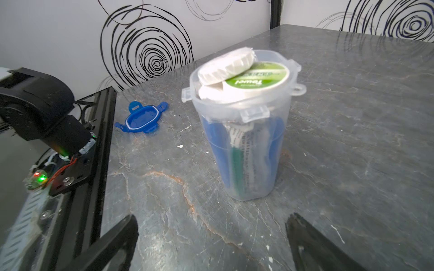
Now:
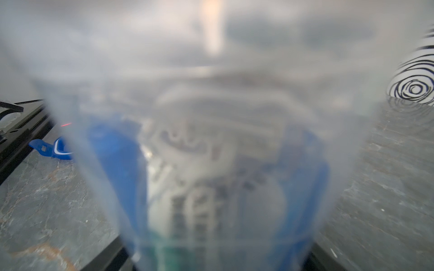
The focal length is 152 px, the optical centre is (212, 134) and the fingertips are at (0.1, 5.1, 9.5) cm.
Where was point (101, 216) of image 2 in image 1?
[175, 156]
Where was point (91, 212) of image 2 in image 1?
[169, 155]
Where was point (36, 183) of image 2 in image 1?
[129, 147]
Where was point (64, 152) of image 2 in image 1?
[134, 128]
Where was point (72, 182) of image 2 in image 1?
[149, 143]
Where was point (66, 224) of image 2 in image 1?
[158, 162]
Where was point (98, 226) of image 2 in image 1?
[175, 160]
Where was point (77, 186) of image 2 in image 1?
[153, 144]
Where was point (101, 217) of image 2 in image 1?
[175, 156]
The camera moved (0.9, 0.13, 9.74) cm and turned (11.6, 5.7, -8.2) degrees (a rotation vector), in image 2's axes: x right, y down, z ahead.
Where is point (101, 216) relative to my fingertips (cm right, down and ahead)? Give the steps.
Same point in image 1: (175, 156)
Lens distortion: small
Corrected for the turn = (175, 156) rotated by (-11.6, -5.7, 8.2) degrees = (151, 183)
Parallax in x = 151 − 101 = 50 px
Pixels from centre = 151 − 212 = -61 px
Depth = (focal length × move right − pixels from centre × move ahead) / parallax = (152 × 0.9 − (-61) × 9.74) / 50 = (136.8 − (-594.14)) / 50 = 730.94 / 50 = 14.6 cm
Right of the camera ≈ -10.7 cm
Down from the camera ≈ 7.4 cm
From the fingertips = (right, down, depth) − fingertips = (-10.7, 7.4, 14.6) − (0.1, 5.1, 9.5) = (-10.8, 2.3, 5.1) cm
Between the fingers? no
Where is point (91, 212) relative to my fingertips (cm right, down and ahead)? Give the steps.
Same point in image 1: (169, 155)
Lens distortion: small
Corrected for the turn = (169, 155) rotated by (-11.6, -5.7, 8.2) degrees = (145, 181)
Parallax in x = 145 − 91 = 54 px
Pixels from centre = 145 − 212 = -67 px
Depth = (focal length × move right − pixels from centre × move ahead) / parallax = (152 × 0.9 − (-67) × 9.74) / 54 = (136.8 − (-652.58)) / 54 = 789.38 / 54 = 14.6 cm
Right of the camera ≈ -11.6 cm
Down from the camera ≈ 7.0 cm
From the fingertips = (right, down, depth) − fingertips = (-11.6, 7.0, 14.6) − (0.1, 5.1, 9.5) = (-11.7, 1.9, 5.1) cm
Between the fingers? no
